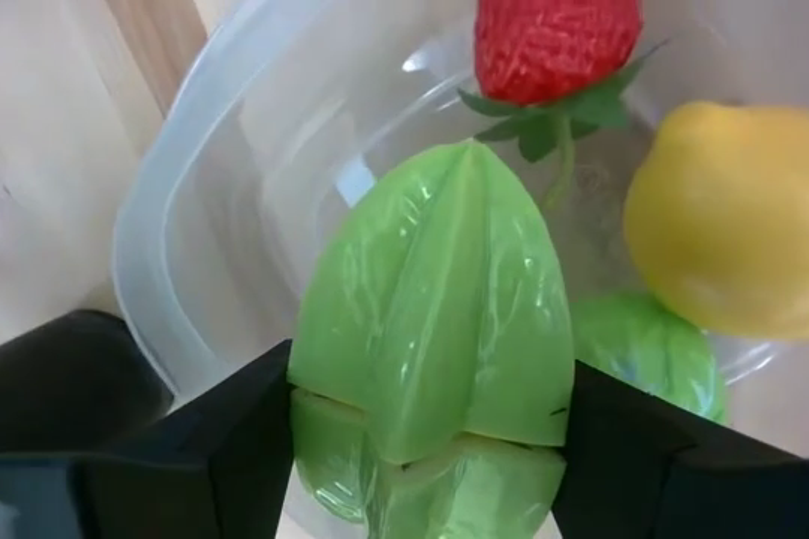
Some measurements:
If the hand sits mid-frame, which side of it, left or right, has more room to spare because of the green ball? left
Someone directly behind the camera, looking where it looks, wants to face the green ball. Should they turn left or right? right
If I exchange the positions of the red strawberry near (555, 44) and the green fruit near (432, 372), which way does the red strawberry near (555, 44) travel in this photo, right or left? left
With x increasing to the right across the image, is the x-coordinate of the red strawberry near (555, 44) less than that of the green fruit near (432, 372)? no
